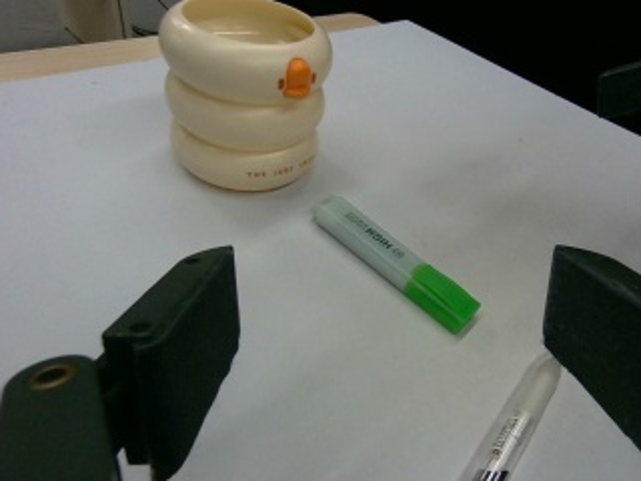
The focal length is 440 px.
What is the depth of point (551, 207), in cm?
36.1
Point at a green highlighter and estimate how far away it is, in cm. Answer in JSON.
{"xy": [415, 277], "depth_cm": 25.3}
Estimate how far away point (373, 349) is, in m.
0.229
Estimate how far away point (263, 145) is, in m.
0.266
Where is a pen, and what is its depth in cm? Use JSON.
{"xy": [495, 457], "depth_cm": 20.0}
